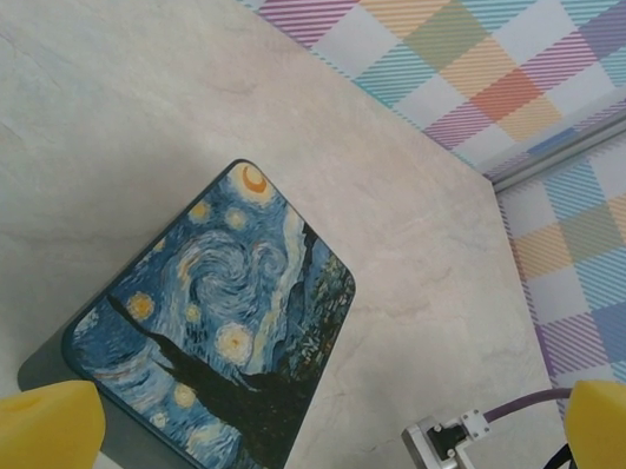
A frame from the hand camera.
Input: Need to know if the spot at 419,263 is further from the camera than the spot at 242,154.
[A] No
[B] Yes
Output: [B]
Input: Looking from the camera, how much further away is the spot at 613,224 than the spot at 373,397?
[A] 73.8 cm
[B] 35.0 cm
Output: [B]
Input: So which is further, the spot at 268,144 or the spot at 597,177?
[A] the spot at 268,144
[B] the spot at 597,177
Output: [B]
